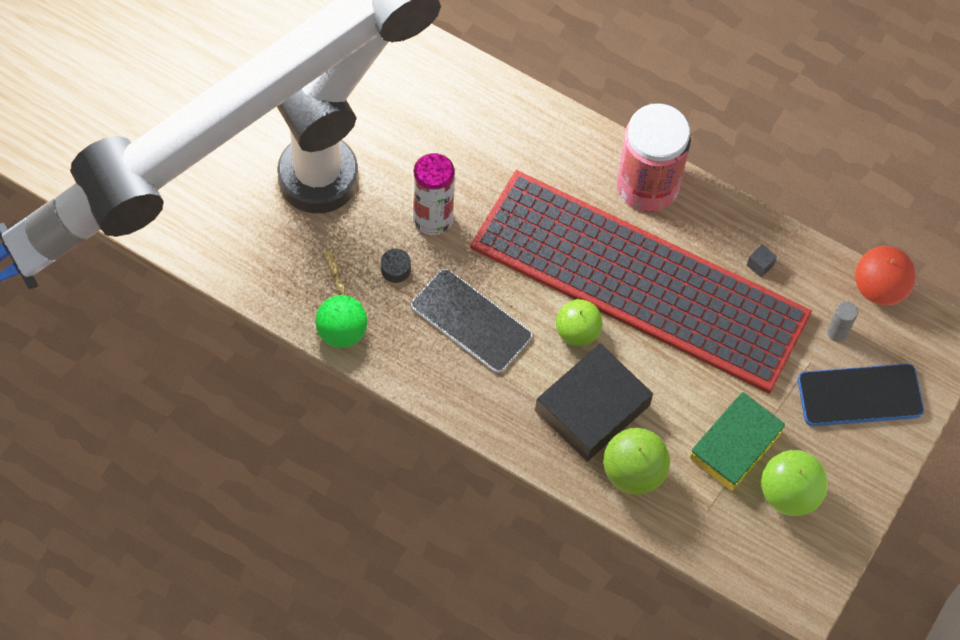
| closer to camera (the cube near (761, 260) vs pixel (480, 21)) | the cube near (761, 260) |
| depth reading for the phone near (471, 321) | 2.6 metres |
| the jar near (653, 158) depth estimate | 2.6 metres |
| pixel (745, 290) → the phone near (471, 321) length | 0.4 metres |
| point-to-point distance the jar near (653, 158)–the can near (433, 194) | 0.3 metres |
| range to the can near (433, 194) | 2.6 metres |
| spatial distance the cube near (761, 260) to pixel (208, 307) | 1.3 metres |
